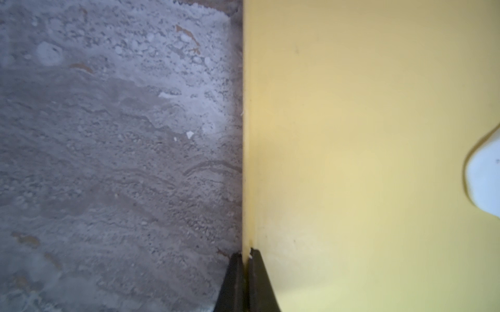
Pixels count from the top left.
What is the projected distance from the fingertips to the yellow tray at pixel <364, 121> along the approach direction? 3.1cm
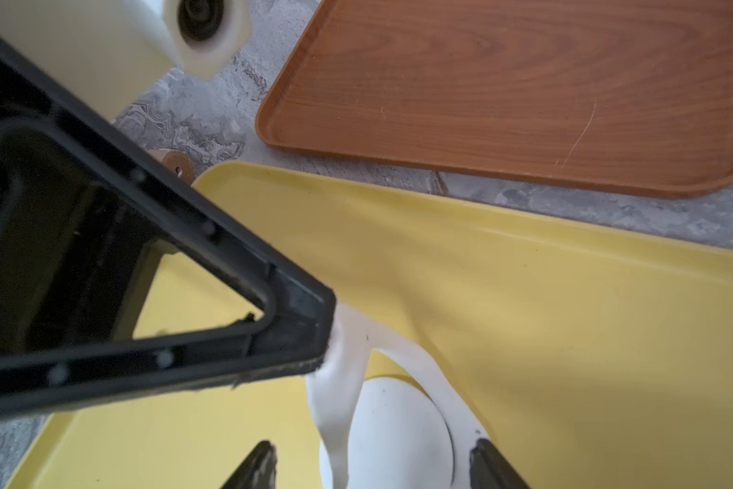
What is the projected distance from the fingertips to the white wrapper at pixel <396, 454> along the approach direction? 3.5cm
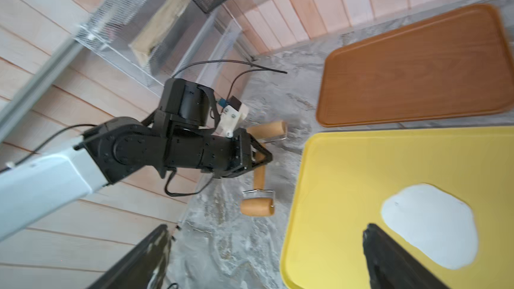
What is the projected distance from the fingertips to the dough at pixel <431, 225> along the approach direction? 12.3cm
